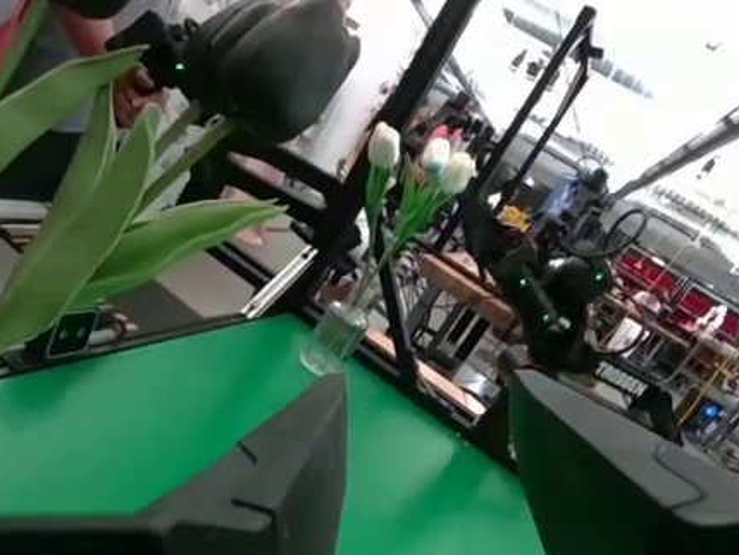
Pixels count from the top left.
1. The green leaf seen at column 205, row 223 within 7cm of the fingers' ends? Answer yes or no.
No.
